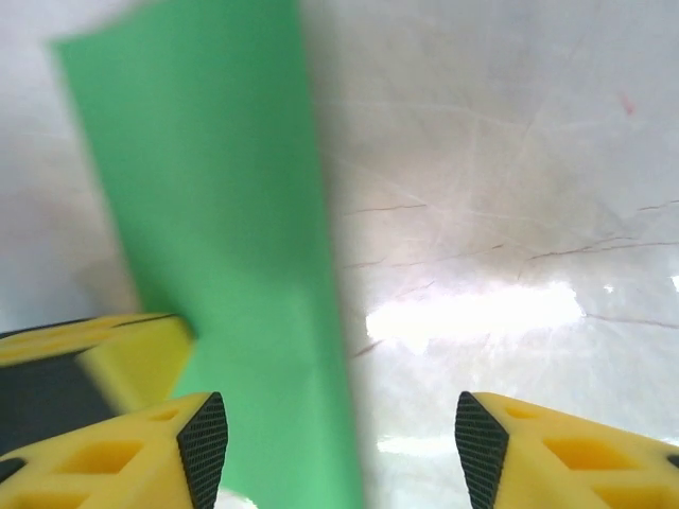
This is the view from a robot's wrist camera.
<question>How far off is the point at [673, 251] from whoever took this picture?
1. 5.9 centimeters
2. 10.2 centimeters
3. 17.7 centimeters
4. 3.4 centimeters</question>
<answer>2</answer>
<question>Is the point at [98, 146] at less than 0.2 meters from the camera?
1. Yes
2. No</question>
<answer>1</answer>
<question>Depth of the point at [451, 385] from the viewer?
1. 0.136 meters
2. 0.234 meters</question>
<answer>1</answer>
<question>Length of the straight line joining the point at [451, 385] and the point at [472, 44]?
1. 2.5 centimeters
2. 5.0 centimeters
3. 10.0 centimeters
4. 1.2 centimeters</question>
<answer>3</answer>
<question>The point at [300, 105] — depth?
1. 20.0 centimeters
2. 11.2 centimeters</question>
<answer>2</answer>
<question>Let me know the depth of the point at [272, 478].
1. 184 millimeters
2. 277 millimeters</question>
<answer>1</answer>
